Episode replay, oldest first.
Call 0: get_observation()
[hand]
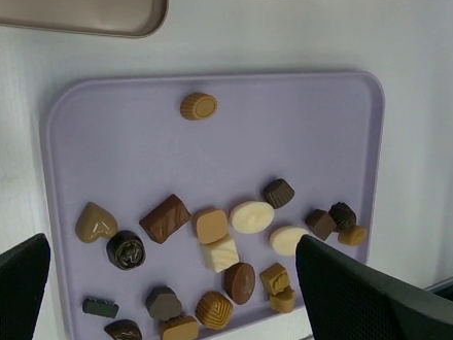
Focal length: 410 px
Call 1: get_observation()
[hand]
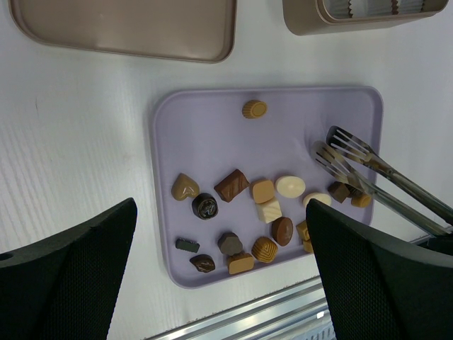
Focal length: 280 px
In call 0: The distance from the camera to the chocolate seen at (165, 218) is 11.8 inches.
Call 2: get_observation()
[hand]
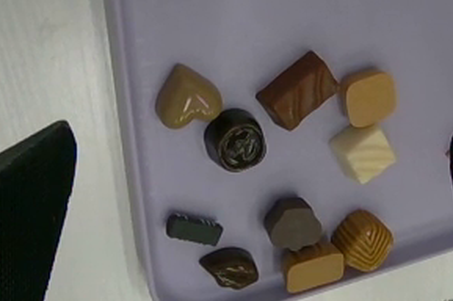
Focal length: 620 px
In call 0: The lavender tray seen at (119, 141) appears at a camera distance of 11.2 inches.
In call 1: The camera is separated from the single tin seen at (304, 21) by 11.0 inches.
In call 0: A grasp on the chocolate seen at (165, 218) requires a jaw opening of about 0.9 inches.
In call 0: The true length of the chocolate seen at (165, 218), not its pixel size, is 1.4 inches.
